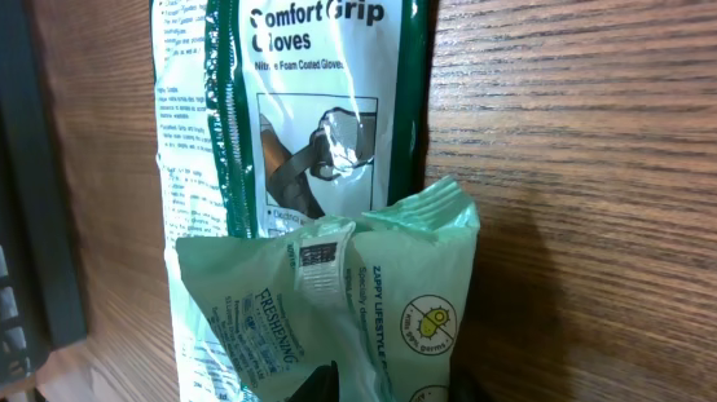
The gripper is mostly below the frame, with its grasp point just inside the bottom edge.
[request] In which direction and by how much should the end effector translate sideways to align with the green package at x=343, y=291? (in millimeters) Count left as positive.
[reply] 10
